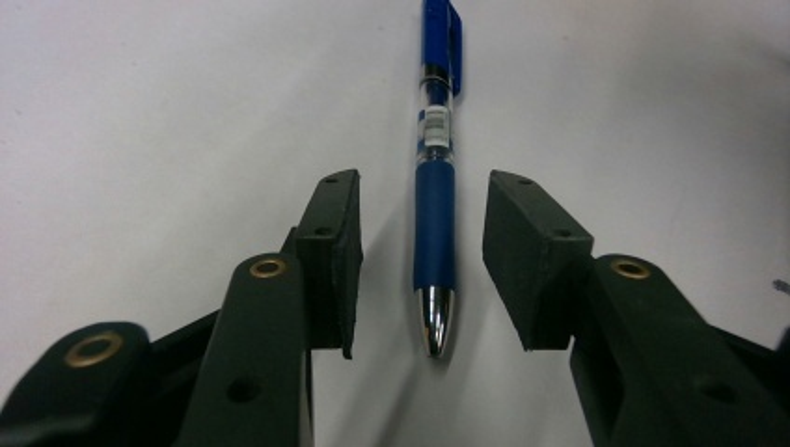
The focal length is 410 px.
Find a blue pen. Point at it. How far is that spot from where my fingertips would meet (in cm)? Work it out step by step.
Where the fingertips would meet: at (431, 246), depth ≈ 11.2 cm
Blue pen: at (440, 81), depth ≈ 13.8 cm
Forward = object depth − fingertip depth = 13.8 − 11.2 = 2.6 cm
Right of the fingertips ≈ 0.6 cm
Down from the fingertips ≈ -5.5 cm
Total distance = √(forward² + right² + down²) = √(2.6² + 0.6² + (-5.5)²) = 6.1 cm
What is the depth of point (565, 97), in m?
0.151
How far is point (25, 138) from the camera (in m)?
0.126
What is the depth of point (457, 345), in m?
0.104
